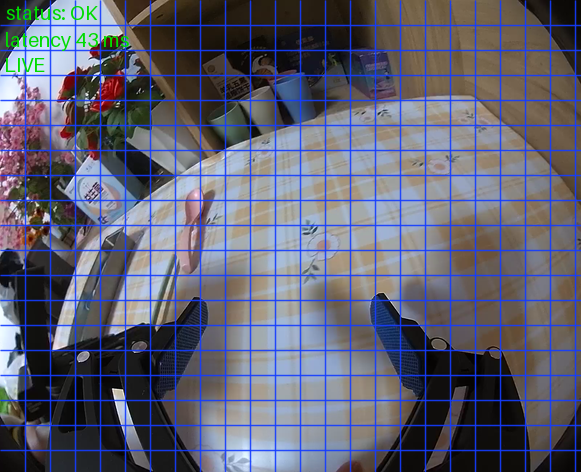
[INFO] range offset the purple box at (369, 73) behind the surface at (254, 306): 16 centimetres
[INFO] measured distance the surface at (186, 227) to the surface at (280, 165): 16 centimetres
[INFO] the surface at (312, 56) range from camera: 45 centimetres
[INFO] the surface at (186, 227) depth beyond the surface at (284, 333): 12 centimetres
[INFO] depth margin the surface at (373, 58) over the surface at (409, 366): 25 centimetres
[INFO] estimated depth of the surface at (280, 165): 31 centimetres
